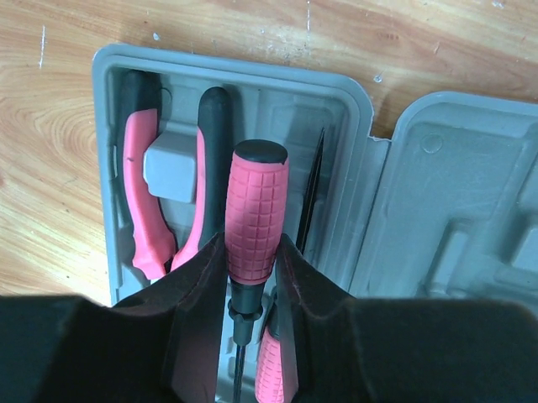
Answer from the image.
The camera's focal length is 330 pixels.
Prompt: pointing line of jaws within 43 millimetres of the tool case located at (426,211)
Response: no

Prompt: Compute the depth of the moulded grey case located at (282,104) in camera coordinates. (Unit: millimetres)
Response: about 142 millimetres

Prompt: Q: lateral offset of the screwdriver located at (261,165) from the end effector's fingertips. (Unit: millimetres)
Response: 5 millimetres right

Prompt: Right or left: which way to slide the gripper toward the moulded grey case located at (282,104)?
Response: right

Prompt: Distance from the jaw tips to the tool case located at (426,211) along the approach axis? (Unit: millimetres)
Response: about 5 millimetres

Prompt: Compute the depth of the screwdriver located at (261,165) in camera coordinates. (Unit: millimetres)
Response: about 107 millimetres

